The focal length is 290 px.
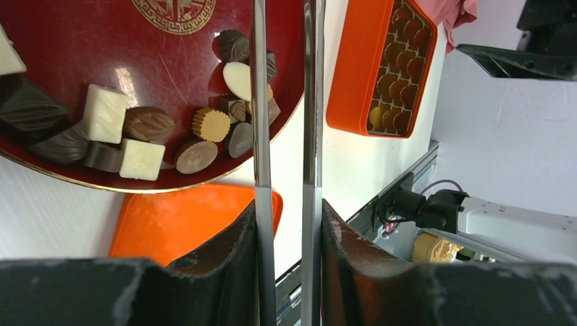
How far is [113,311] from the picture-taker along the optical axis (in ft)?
0.100

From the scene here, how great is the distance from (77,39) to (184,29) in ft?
0.234

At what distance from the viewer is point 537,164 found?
73.4 centimetres

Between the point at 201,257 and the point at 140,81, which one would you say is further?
the point at 140,81

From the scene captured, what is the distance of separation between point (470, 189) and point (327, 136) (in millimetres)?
668

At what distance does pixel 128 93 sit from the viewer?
20.4 centimetres

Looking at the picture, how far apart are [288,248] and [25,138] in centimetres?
32.3

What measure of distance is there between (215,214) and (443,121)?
0.775 m

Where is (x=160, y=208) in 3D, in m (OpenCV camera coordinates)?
(-0.112, 0.037, 0.247)

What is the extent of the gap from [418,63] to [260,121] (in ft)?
1.404

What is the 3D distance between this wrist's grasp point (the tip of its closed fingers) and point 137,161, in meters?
0.123

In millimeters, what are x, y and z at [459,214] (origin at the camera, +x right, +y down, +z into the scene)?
(321, 99, 563)

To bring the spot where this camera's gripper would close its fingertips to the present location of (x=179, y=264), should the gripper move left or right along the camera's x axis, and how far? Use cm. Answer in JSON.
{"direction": "left", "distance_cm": 2.4}

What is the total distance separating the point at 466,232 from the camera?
0.565m

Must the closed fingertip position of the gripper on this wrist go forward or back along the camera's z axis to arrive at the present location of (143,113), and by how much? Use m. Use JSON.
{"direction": "forward", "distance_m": 0.055}

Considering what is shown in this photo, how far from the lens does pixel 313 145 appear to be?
10.7 centimetres

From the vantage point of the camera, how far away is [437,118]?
855 mm

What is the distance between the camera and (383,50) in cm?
34.6

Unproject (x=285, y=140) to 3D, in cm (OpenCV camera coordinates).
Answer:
(-0.9, -2.7, 34.9)

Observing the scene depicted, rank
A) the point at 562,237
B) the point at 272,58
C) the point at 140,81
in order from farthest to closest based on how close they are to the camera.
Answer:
the point at 562,237 → the point at 272,58 → the point at 140,81

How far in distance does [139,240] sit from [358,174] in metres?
0.373

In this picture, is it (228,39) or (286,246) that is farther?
(286,246)

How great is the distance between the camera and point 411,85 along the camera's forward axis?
1.503 ft

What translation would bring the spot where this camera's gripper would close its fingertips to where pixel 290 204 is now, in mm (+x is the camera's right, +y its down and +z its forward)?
(-1, 36, 243)

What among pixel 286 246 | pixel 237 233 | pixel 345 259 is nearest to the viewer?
pixel 345 259

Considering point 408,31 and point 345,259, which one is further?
point 408,31

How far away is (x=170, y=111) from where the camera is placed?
23.0 cm
